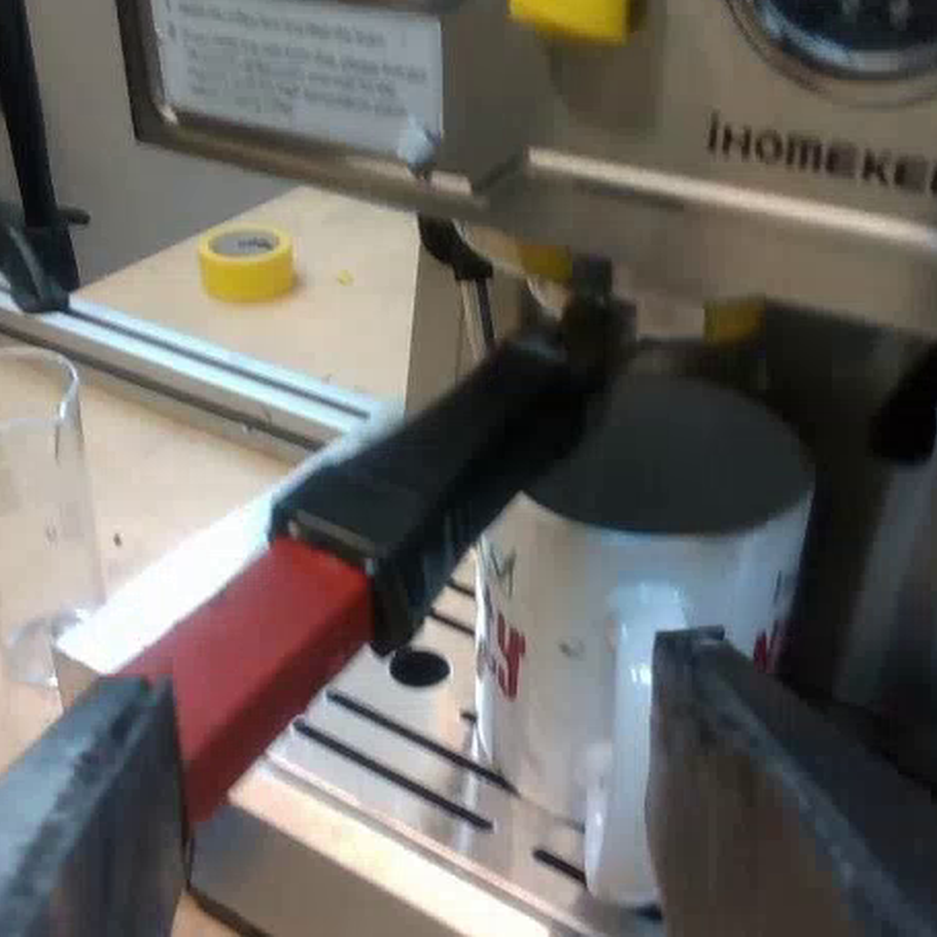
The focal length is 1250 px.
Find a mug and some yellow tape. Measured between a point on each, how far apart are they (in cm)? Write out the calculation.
Mug: pixel (666, 526), depth ≈ 28.4 cm
Yellow tape: pixel (244, 258), depth ≈ 73.2 cm
Difference in the image plane ≈ 19.9 cm
Depth difference = 73.2 - 28.4 = 44.8 cm
Total distance = sqrt(difference in the image plane^2 + depth difference^2) = sqrt(19.9^2 + 44.8^2) = 49.0 cm
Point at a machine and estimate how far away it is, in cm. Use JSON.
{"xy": [715, 128], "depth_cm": 20.0}
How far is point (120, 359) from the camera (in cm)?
63.1
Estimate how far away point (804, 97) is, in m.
0.19
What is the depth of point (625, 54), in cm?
20.2
